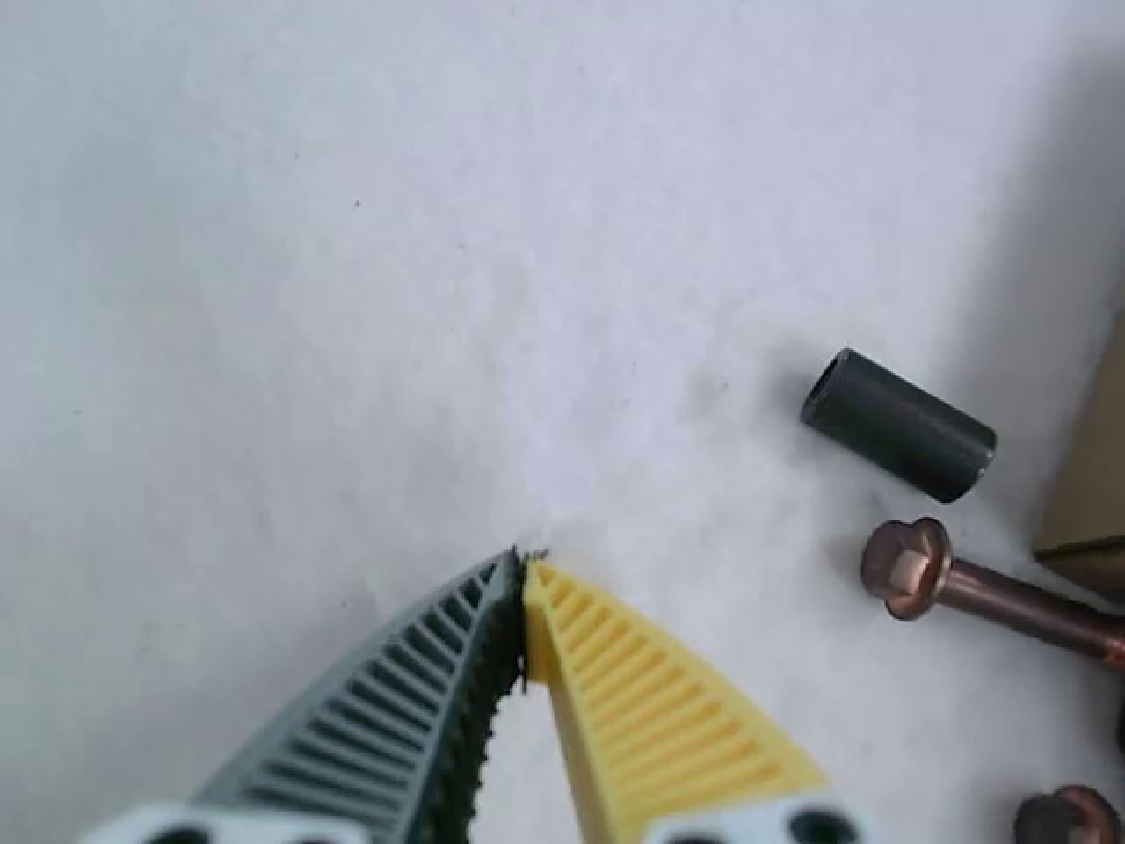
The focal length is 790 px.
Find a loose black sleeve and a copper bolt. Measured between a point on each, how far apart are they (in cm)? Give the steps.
Loose black sleeve: at (897, 426), depth ≈ 15.6 cm
Copper bolt: at (983, 589), depth ≈ 15.2 cm
Gap in the image plane ≈ 3.4 cm
Depth gap = 15.6 - 15.2 = 0.4 cm
Distance = √(gap in the image plane² + depth gap²) = √(3.4² + 0.4²) = 3.4 cm
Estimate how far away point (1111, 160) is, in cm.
19.1
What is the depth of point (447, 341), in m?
0.174
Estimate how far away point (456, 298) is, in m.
0.177
